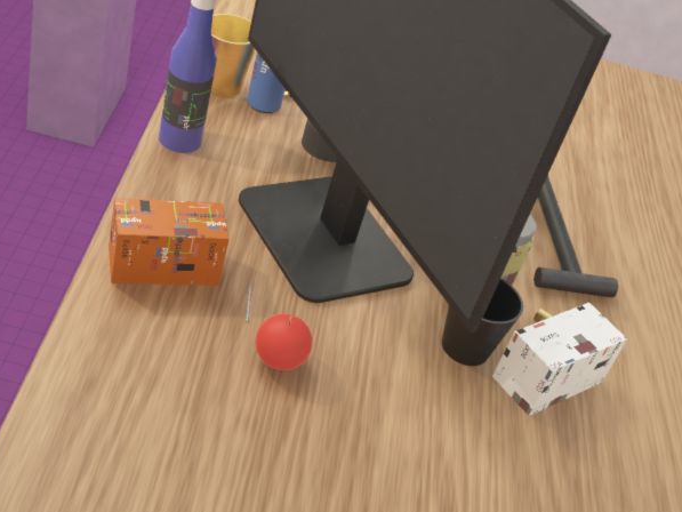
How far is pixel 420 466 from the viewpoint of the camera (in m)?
1.093

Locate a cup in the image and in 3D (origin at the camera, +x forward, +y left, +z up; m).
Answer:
(231, 54), at (1.474, 0.159, 0.292)

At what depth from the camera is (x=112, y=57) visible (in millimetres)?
2771

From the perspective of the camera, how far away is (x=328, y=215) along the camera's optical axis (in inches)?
52.46

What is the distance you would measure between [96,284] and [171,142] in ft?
0.951

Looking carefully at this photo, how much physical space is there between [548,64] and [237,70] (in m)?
0.681

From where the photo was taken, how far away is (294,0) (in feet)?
4.279

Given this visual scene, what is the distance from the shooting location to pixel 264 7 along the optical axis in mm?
1378

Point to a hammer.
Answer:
(567, 256)

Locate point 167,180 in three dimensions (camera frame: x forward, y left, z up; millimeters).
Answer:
(1354, 230, 101)

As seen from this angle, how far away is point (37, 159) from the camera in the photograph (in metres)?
2.740

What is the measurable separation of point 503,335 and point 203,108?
506 millimetres

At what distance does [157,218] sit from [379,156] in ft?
0.875

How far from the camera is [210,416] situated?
107.6 centimetres

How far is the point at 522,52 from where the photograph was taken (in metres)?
0.948

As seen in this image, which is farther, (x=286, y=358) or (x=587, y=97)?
(x=587, y=97)

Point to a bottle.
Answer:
(190, 78)

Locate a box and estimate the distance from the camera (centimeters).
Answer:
[558,358], 115.5 centimeters

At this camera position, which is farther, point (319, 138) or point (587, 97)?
point (587, 97)

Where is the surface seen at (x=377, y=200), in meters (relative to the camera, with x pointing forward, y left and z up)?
(1.205, -0.043, 0.065)

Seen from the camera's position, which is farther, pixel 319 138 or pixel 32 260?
pixel 32 260
